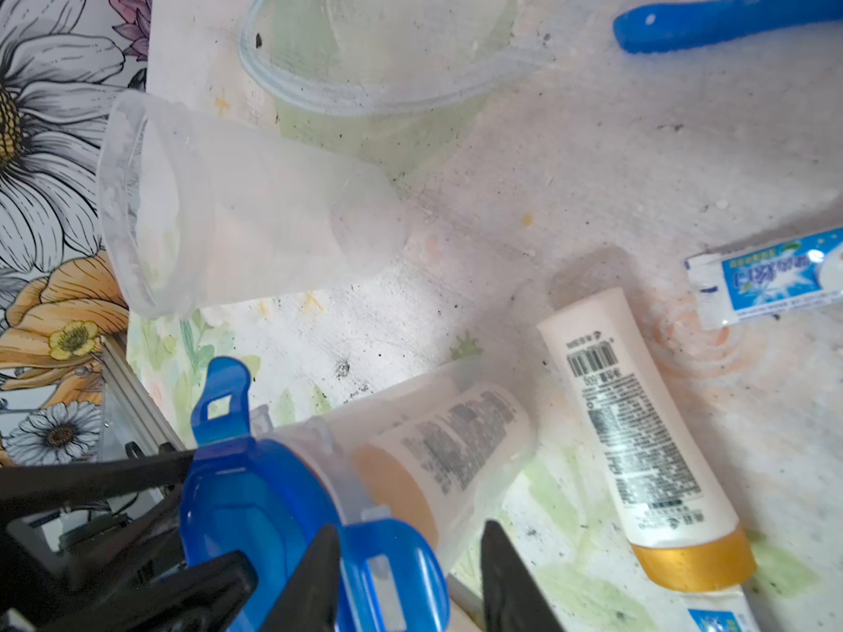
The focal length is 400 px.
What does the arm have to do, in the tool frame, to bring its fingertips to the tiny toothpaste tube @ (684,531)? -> Move the gripper 0.112 metres right, 0.059 metres down and 0.046 metres forward.
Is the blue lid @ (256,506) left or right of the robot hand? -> That's left.
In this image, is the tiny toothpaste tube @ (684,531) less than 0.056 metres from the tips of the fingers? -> no
